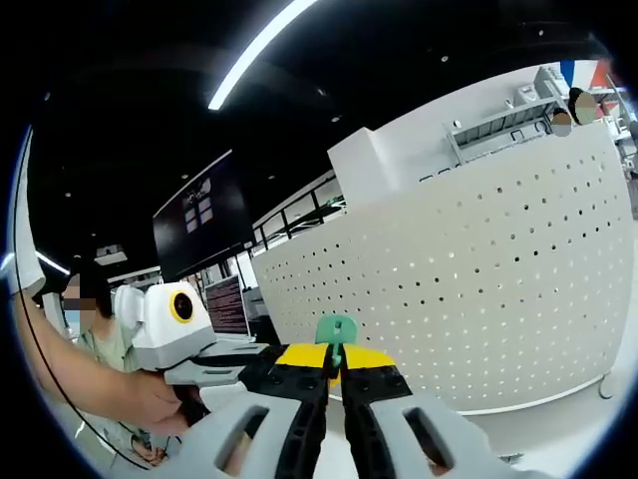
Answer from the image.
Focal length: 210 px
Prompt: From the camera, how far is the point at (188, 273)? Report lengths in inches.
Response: Roughly 28 inches from the viewpoint.

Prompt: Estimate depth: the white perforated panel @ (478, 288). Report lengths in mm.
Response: Roughly 198 millimeters.

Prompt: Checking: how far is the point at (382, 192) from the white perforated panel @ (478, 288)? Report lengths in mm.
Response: The distance is about 2581 millimeters.

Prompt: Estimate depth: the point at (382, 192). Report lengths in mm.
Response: 2622 millimeters.

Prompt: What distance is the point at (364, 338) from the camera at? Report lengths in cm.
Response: Roughly 31 centimeters.

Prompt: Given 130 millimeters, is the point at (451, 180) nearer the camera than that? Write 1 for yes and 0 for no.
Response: 0

